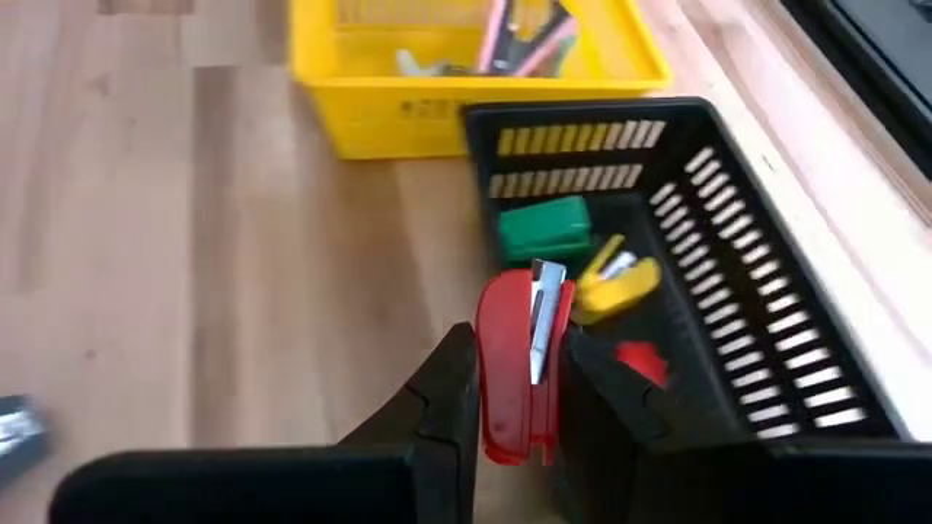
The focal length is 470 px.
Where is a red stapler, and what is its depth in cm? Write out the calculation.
Pixel: (522, 315)
Opposite edges: (506, 464), (529, 270)
Apparent size = √((529 − 506)² + (464 − 270)²) = 195 px
Actual size ≈ 3.9 cm
Distance from the camera = focal length × actual size ÷ apparent size = 470 × 3.9 ÷ 195 = 9.4 cm
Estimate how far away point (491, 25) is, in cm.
22.3
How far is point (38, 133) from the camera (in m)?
0.198
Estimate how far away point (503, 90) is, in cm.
17.9
